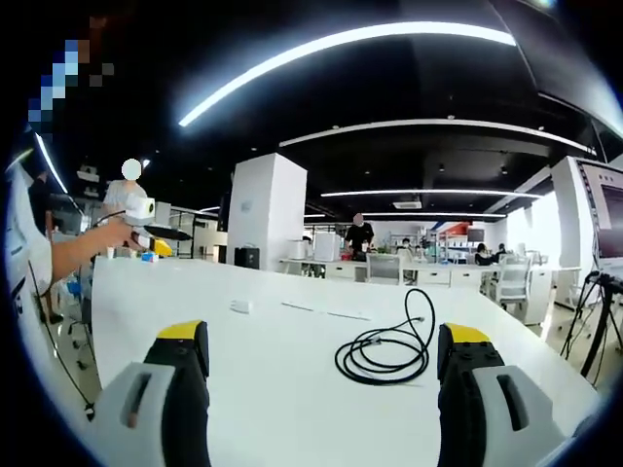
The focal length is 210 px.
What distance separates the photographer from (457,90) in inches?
64.37

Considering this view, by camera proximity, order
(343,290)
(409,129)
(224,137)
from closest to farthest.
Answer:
1. (343,290)
2. (409,129)
3. (224,137)

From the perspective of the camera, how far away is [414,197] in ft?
16.879

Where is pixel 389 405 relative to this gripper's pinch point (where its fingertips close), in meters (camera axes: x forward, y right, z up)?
(0.049, 0.069, -0.147)

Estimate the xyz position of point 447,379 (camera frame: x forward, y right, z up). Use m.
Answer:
(0.063, 0.056, -0.064)

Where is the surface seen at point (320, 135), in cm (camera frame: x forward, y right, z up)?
(285.1, -4.1, 155.6)

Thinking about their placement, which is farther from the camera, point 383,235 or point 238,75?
point 383,235

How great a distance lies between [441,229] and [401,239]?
1.335 m

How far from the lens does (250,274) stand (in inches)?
47.84

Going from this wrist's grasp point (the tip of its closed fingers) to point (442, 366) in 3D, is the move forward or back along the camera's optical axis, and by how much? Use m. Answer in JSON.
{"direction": "back", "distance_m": 0.048}

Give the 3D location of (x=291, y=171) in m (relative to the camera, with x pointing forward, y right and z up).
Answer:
(3.696, -0.600, 1.247)

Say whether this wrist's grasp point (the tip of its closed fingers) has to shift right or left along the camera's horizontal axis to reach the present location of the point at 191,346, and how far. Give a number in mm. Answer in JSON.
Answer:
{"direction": "left", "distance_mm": 75}

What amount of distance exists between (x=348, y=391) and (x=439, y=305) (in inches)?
21.81

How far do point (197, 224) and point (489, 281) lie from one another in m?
6.848

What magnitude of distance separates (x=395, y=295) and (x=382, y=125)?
2.552m

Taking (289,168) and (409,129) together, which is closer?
(409,129)

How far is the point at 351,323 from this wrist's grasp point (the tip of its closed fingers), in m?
0.396

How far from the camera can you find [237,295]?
68.7 centimetres

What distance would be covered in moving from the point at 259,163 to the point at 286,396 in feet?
12.207

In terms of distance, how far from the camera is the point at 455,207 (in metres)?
5.241

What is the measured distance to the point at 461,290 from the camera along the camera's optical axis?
2.676 feet

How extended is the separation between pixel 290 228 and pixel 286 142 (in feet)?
5.061

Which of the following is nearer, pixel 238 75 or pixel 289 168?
pixel 238 75

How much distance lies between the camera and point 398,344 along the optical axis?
0.350 metres

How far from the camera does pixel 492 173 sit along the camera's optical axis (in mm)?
3248

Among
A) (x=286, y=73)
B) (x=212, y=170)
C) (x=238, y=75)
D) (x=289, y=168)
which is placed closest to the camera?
(x=238, y=75)

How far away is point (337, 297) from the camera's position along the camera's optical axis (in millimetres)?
764
